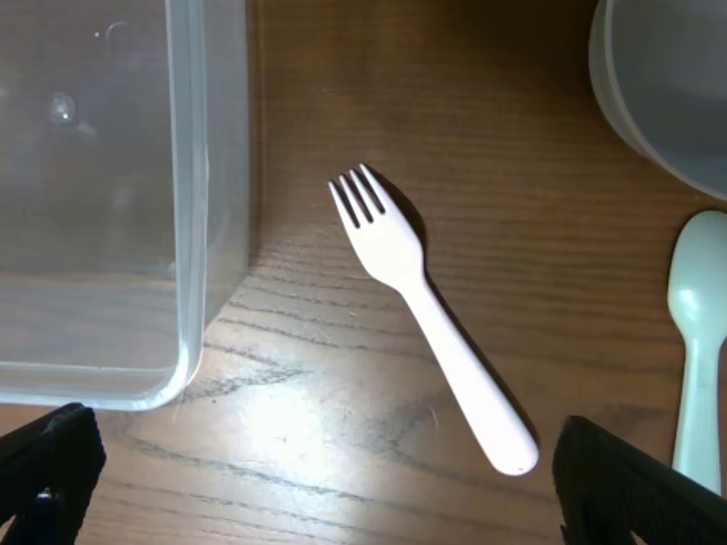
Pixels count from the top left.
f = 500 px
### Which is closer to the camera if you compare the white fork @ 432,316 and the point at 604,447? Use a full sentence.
Between the point at 604,447 and the white fork @ 432,316, the nearer to the camera turns out to be the point at 604,447.

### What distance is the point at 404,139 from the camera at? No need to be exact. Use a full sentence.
The z-distance from the camera to the point at 404,139 is 21 cm.

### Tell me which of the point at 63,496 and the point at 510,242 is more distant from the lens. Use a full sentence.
Between the point at 63,496 and the point at 510,242, the object deeper in the scene is the point at 510,242.

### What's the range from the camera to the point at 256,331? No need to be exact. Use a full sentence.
Measured from the camera, the point at 256,331 is 23 cm away.

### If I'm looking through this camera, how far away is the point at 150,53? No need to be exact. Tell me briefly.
The point at 150,53 sits 21 cm from the camera.

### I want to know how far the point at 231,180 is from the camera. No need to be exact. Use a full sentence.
Looking through the camera, the point at 231,180 is about 22 cm away.

